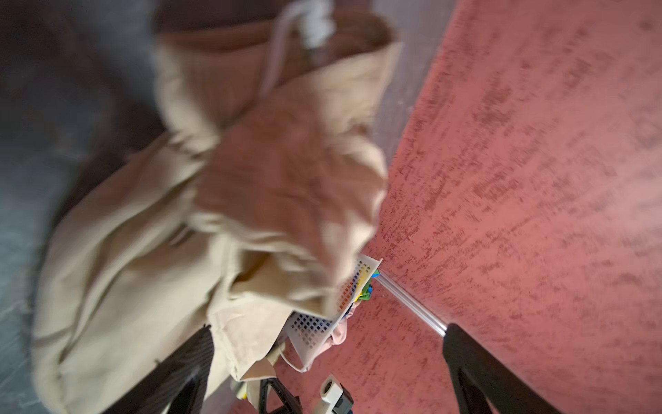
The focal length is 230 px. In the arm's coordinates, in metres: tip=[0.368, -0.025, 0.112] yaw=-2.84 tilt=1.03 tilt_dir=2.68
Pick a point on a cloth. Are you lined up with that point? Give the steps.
Cloth: pixel (187, 257)
Going straight down, the gripper lands at: (221, 235)
Offset right in the picture ≈ -0.016 m
Offset up in the picture ≈ -0.002 m
Picture right, in the arm's axes = (cos(yaw), sin(yaw)) = (cos(-2.84), sin(-2.84)) = (-0.955, -0.297)
Picture up, in the arm's axes = (-sin(yaw), cos(yaw)) = (0.297, -0.955)
Move = offset right × picture right + offset up × picture up = -0.016 × (-0.955, -0.297) + (-0.002) × (0.297, -0.955) = (0.015, 0.007) m
Target = tip + move = (0.368, -0.025) + (0.015, 0.007) = (0.383, -0.018) m
Distance to move = √(0.015² + 0.007²) = 0.017 m
Lined up (within 0.02 m)? 0.017 < 0.02, so yes
